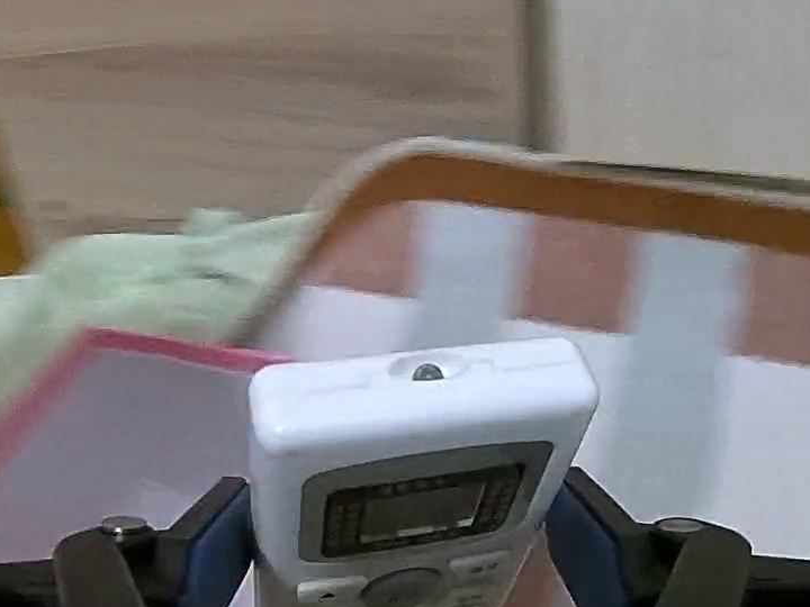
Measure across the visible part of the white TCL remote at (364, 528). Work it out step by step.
True span ≈ 4.1 cm
Edges: (257, 539), (546, 511)
Apparent span = √((546 − 257)² + (539 − 511)²) = 290 px
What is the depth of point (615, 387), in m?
0.47
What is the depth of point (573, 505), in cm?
11.4
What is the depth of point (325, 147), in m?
0.55
